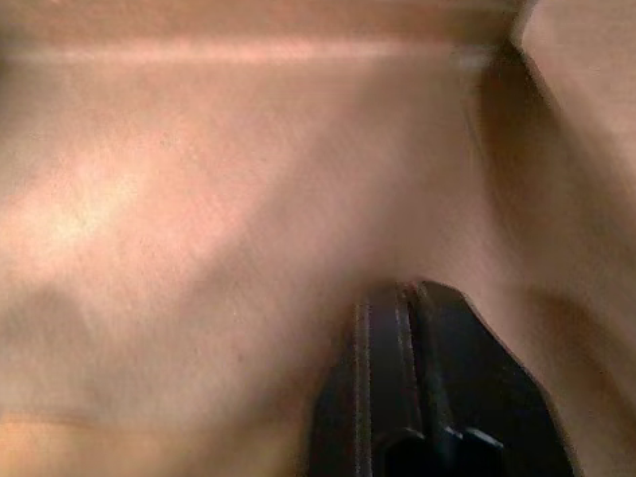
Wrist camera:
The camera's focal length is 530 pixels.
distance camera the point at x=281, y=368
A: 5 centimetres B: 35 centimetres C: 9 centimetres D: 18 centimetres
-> C: 9 centimetres
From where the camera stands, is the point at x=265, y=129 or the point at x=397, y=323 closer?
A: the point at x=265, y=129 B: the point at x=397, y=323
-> B: the point at x=397, y=323
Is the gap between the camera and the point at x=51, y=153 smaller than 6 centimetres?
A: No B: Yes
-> A: No
